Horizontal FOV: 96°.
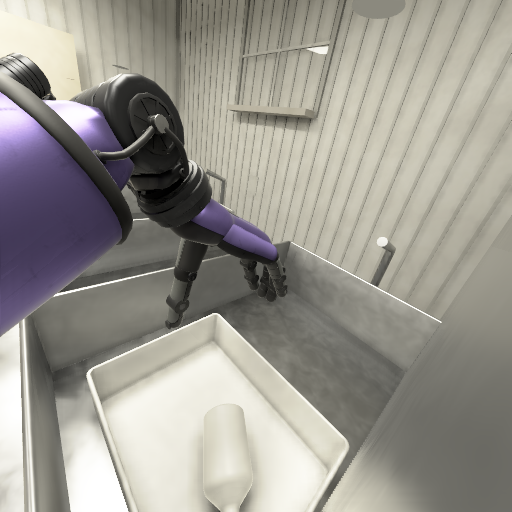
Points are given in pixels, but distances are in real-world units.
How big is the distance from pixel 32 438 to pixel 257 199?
3.145 metres

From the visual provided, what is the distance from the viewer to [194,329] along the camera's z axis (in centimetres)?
70.7

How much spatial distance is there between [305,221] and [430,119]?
54.31 inches

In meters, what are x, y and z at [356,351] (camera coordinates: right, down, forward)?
(0.383, 0.364, 0.878)

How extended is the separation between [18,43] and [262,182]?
10.860 feet

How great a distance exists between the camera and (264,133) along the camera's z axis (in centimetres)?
293.8

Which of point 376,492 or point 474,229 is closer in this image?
point 376,492

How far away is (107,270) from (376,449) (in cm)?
115.0

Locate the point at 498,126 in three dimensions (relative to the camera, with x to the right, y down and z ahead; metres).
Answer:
(1.563, -0.834, 1.487)

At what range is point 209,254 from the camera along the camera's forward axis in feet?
4.492

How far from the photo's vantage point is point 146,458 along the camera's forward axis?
19.55 inches

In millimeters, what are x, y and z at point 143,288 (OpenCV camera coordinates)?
(-342, 99, 701)

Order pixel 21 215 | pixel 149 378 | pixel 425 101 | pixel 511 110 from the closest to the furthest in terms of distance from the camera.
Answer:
1. pixel 21 215
2. pixel 149 378
3. pixel 511 110
4. pixel 425 101

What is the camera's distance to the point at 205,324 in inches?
28.91

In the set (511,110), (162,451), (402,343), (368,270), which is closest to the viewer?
(162,451)

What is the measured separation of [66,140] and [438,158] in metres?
2.280

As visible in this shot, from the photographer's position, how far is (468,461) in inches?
2.38

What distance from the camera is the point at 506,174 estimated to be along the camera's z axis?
4.924 feet

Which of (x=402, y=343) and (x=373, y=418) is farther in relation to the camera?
(x=402, y=343)

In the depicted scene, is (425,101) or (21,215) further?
(425,101)

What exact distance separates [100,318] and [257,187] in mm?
2840

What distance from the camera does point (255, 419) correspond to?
601 millimetres

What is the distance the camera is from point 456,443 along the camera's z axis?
7.4 cm
